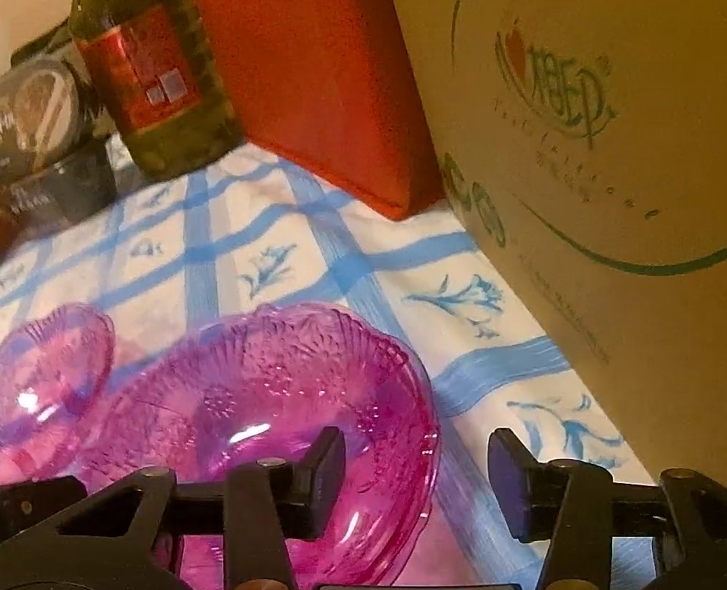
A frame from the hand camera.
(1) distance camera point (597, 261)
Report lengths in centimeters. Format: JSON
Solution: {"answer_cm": 17.4}
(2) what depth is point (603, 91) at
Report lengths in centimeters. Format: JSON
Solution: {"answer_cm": 12.4}
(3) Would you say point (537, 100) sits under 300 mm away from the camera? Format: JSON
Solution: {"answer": true}
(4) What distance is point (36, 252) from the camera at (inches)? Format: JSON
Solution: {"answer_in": 23.2}
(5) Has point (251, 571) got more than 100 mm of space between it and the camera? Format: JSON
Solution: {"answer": false}
